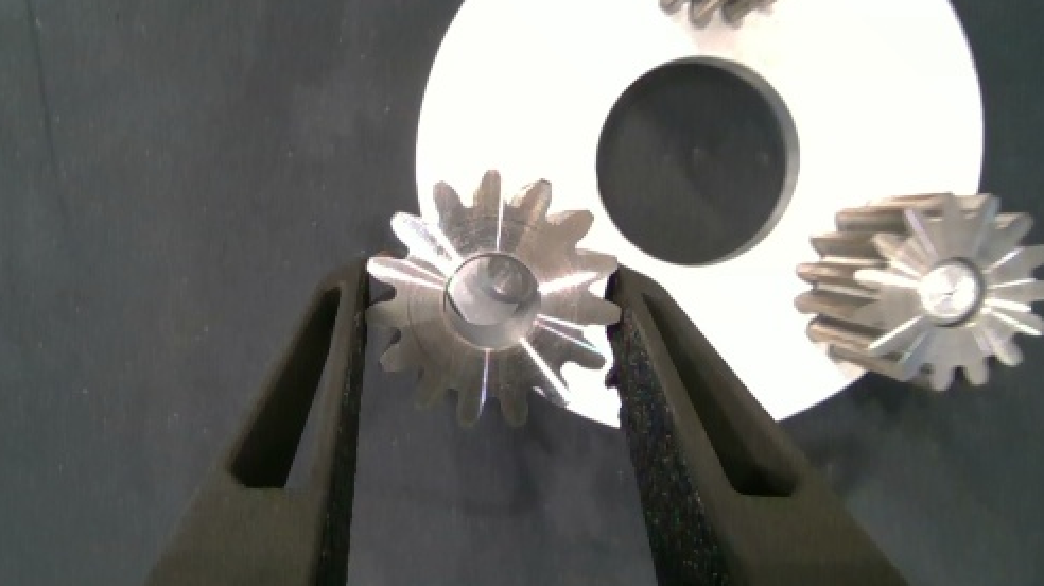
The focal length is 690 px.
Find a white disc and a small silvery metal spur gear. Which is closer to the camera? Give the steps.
White disc: pixel (856, 58), depth ≈ 16.4 cm
Small silvery metal spur gear: pixel (493, 308), depth ≈ 11.2 cm
Compare the depths: 11.2 < 16.4
Closer to the camera: small silvery metal spur gear
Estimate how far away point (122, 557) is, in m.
0.190
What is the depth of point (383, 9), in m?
0.172
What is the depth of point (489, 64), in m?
0.165
